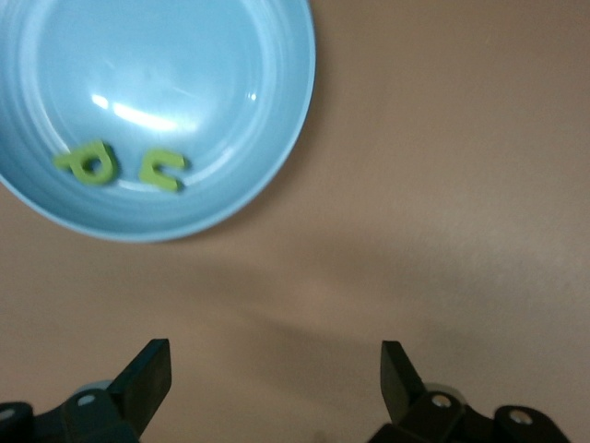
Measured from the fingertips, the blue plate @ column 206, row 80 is 16.4 centimeters away.
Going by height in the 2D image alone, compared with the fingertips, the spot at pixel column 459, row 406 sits lower.
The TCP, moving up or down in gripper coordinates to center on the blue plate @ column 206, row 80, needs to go 14.5 centimeters up.
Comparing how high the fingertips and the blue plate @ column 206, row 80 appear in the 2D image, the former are lower.
